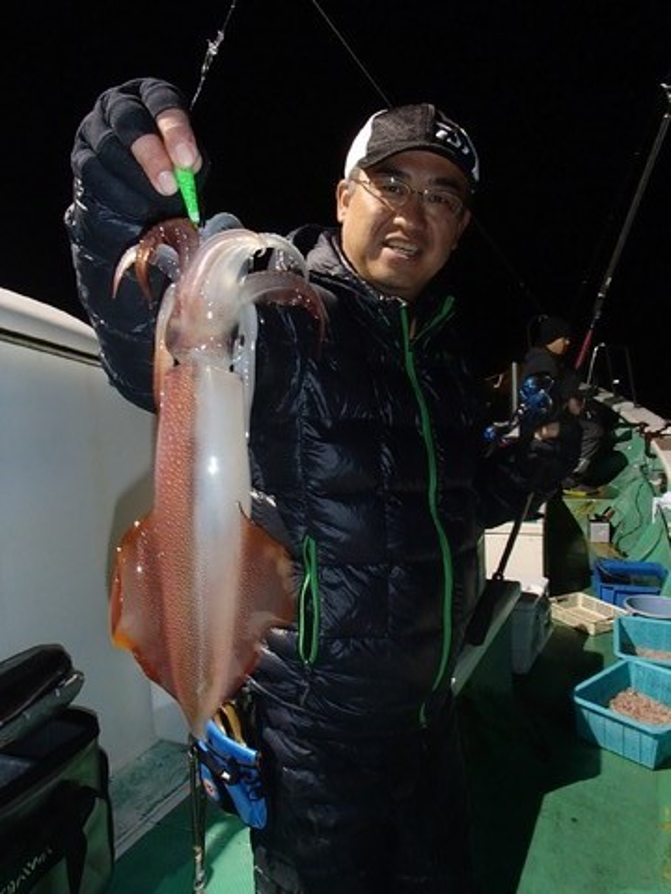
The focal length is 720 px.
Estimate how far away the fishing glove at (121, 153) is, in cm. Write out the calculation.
Opposite edges: (143, 78), (143, 220)
True size ~ 10.8 cm
Apparent size = 220 - 78 = 142 px
Distance from the camera = focal length * true size / apparent size = 720 * 10.8 / 142 = 54.8 cm
